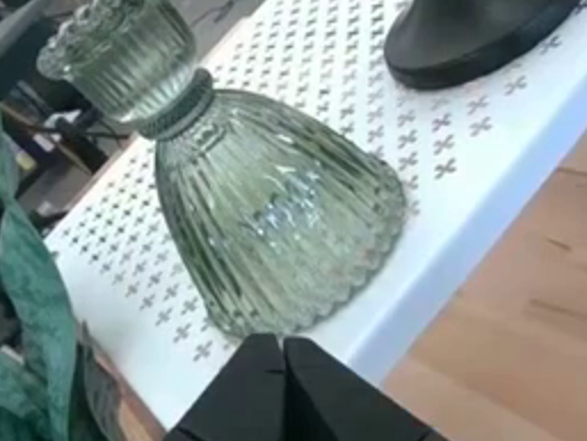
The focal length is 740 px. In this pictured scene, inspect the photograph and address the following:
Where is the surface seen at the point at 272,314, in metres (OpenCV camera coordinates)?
(-0.006, 0.025, 0.199)

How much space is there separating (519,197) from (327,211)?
5.0 cm

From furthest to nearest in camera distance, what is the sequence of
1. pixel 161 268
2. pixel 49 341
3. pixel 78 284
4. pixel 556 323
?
1. pixel 556 323
2. pixel 78 284
3. pixel 161 268
4. pixel 49 341

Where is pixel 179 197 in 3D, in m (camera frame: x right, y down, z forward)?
(-0.032, -0.006, 0.201)

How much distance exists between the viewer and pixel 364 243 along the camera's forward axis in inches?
7.78

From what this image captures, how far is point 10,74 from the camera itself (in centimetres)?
112.2

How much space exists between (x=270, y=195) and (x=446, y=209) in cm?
4.6

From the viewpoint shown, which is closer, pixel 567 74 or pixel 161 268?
pixel 567 74

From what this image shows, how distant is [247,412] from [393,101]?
7.40 inches

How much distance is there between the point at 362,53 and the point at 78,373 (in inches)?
6.23

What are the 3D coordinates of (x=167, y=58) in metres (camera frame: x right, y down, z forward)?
(-0.031, -0.040, 0.182)

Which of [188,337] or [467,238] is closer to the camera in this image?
[467,238]

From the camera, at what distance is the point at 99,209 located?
34.5 centimetres

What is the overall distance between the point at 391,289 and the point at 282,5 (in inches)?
8.94

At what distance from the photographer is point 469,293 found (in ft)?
1.269

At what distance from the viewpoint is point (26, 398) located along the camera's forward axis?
0.256 m

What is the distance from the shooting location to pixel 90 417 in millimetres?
248

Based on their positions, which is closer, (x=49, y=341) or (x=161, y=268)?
(x=49, y=341)

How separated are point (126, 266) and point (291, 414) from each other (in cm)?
21.1

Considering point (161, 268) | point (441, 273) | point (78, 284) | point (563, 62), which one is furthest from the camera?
point (78, 284)

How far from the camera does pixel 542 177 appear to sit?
0.664 feet

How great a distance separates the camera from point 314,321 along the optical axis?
0.197 metres

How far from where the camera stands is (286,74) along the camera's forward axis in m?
0.320
